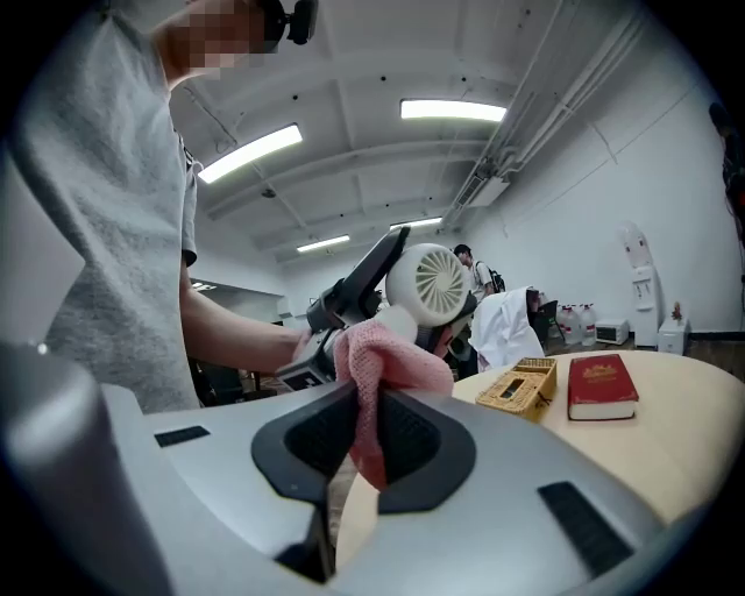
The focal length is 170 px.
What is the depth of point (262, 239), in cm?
391.1
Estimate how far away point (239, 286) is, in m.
3.183
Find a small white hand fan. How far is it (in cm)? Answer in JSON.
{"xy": [433, 284], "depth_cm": 13.4}
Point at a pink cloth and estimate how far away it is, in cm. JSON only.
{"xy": [383, 369], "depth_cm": 9.9}
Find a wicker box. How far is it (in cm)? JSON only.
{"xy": [523, 388], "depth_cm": 31.7}
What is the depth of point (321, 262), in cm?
498.8
